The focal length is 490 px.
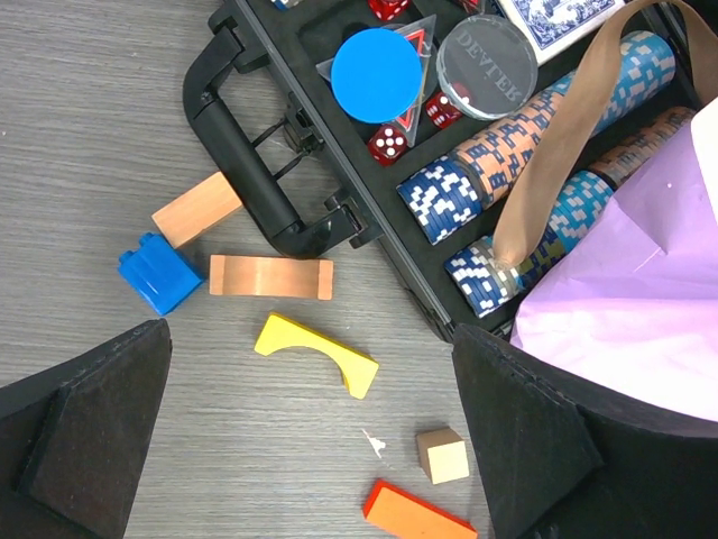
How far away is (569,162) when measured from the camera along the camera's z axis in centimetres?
27.5

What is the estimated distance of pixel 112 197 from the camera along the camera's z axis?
0.981 feet

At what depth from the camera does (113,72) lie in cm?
29.8

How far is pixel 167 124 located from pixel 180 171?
31 millimetres

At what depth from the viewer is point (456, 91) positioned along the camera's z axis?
0.273m

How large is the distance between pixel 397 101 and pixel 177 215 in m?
0.144

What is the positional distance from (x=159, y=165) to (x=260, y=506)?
9.30 inches

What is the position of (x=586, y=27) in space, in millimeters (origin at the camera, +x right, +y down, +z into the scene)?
(131, -140, 290)

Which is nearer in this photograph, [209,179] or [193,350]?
[209,179]

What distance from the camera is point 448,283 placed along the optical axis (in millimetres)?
284

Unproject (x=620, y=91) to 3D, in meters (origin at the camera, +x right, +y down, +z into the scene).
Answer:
(0.147, -0.100, 0.284)

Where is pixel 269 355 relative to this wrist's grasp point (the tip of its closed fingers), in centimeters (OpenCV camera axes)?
(-4.4, 3.8, 17.0)

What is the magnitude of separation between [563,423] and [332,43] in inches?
10.00

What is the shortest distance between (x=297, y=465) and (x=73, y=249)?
204 mm

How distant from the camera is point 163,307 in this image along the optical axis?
10.82 inches

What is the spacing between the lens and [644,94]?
0.292 metres

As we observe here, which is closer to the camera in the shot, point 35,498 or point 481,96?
point 35,498

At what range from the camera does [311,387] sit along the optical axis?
0.324 m

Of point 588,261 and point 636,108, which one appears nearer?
point 588,261

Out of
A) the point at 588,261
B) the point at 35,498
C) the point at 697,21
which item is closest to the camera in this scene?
the point at 35,498

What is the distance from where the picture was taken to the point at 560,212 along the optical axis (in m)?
0.281

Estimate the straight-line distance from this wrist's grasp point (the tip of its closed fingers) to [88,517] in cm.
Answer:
7.5

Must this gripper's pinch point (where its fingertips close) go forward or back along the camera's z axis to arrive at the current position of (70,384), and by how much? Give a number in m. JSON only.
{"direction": "back", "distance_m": 0.060}

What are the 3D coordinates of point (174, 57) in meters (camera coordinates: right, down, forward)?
(-0.120, -0.138, 0.305)

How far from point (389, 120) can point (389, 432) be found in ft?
0.670

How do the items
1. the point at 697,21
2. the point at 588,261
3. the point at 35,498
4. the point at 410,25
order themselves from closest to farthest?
the point at 35,498 → the point at 588,261 → the point at 410,25 → the point at 697,21

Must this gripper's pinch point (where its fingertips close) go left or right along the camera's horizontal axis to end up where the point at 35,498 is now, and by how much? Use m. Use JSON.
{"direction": "left", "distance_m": 0.037}
